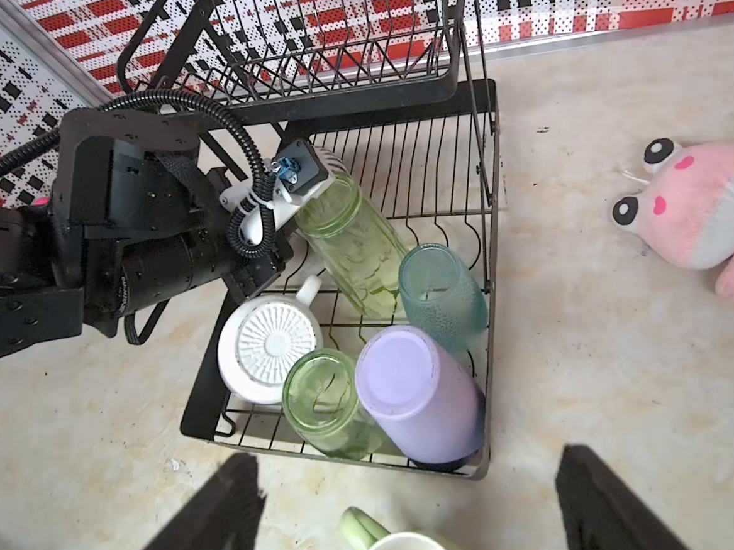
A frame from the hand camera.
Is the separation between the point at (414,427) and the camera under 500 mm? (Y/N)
Y
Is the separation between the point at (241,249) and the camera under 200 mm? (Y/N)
N
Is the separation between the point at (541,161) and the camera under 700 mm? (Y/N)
Y
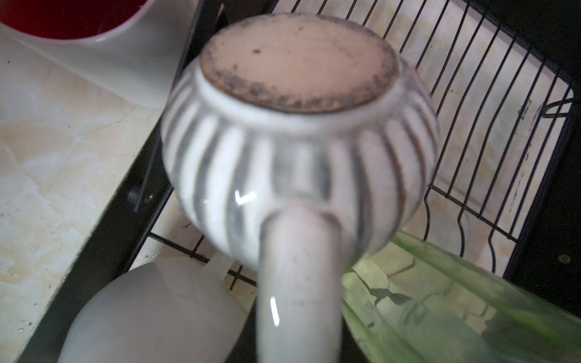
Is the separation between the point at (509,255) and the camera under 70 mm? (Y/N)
N
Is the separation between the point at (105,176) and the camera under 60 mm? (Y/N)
N
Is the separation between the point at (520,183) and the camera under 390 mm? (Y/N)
Y
